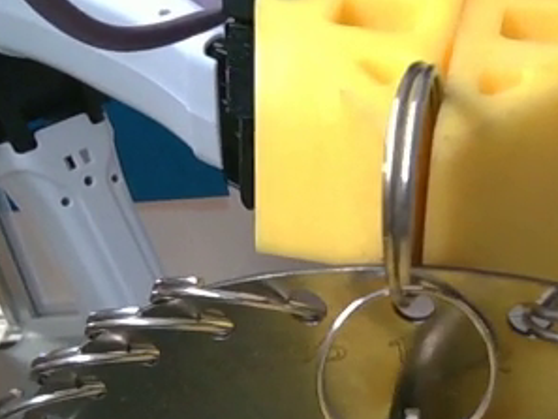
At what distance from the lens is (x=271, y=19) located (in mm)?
88

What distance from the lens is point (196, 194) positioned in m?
0.797

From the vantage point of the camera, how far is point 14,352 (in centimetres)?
81.4

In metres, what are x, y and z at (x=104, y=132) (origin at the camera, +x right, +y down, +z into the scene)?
(-0.101, -0.045, 0.463)

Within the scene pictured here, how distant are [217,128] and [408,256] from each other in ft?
0.697

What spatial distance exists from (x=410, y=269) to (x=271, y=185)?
2.3 centimetres

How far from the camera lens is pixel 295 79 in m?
0.082

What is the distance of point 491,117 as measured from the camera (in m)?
0.068

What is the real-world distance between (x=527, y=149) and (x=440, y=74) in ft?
0.038

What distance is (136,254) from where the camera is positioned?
0.476m

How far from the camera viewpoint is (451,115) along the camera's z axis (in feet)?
0.226

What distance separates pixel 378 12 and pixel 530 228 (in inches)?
1.32

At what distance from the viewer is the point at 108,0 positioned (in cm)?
32.7

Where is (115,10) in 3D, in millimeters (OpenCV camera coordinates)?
(-65, -81, 324)

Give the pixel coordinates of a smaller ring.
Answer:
(404, 374)

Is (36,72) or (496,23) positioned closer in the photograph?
(496,23)

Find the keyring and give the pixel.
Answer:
[408, 162]

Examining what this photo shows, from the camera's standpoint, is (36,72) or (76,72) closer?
(76,72)

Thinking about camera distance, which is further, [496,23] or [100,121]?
[100,121]
